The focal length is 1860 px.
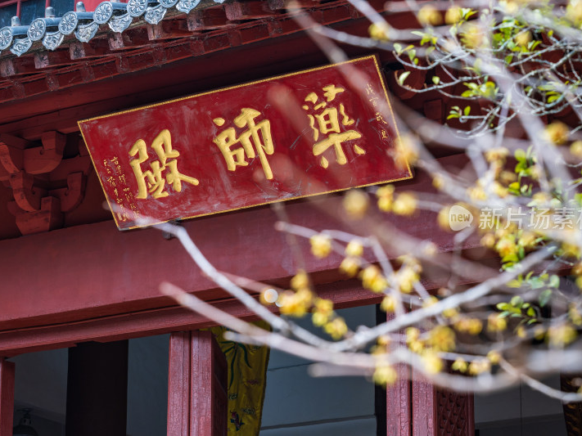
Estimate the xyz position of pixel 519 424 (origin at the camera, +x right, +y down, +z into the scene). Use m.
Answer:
(2.06, 1.87, 16.75)

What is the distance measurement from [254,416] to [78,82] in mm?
4973

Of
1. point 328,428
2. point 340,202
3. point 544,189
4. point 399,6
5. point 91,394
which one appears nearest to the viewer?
point 544,189

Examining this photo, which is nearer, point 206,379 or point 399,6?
point 399,6

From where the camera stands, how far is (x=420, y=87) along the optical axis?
8902 mm

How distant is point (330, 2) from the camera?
26.5 feet

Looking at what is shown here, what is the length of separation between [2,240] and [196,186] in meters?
1.75

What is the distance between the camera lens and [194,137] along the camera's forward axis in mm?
9652

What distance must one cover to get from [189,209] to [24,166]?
3.77ft

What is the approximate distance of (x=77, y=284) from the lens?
10.5 metres

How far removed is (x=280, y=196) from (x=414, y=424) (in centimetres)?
138

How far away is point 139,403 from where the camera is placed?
19.2 metres

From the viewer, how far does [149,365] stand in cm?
1998

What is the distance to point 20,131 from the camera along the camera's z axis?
1040 cm

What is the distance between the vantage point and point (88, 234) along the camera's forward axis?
1059 cm

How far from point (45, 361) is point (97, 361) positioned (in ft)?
7.27

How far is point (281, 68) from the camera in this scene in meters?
9.37

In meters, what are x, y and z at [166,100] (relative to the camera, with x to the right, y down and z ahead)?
(-0.64, -0.60, 9.52)

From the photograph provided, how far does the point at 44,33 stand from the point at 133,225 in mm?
1781

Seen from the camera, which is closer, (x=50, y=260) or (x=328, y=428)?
(x=50, y=260)

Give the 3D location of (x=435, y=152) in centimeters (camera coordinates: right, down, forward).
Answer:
(71, -32, 913)

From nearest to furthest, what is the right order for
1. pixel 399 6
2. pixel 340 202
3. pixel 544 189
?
pixel 544 189, pixel 399 6, pixel 340 202
